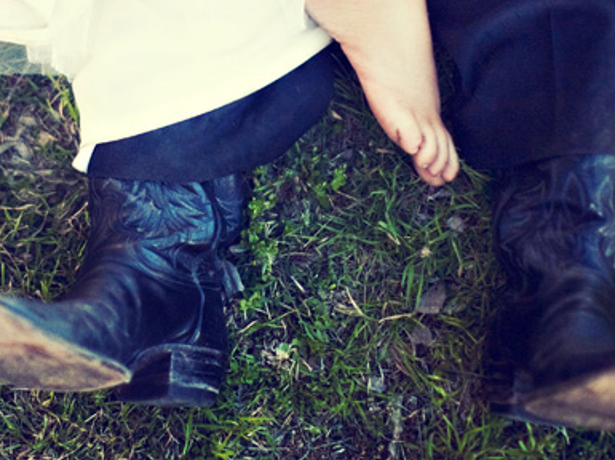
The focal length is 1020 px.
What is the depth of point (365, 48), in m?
0.92
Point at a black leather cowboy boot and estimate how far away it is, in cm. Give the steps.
Location: (126, 301)
Opposite edges: (2, 380), (245, 211)
Size in pixels = √((245 − 2)² + (380 − 211)²) = 296 px
Physical size ≈ 26.3 cm
Distance = focal length × physical size ÷ size in pixels = 1020 × 26.3 ÷ 296 = 90.6 cm
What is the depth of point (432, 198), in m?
0.96
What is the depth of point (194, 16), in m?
0.85
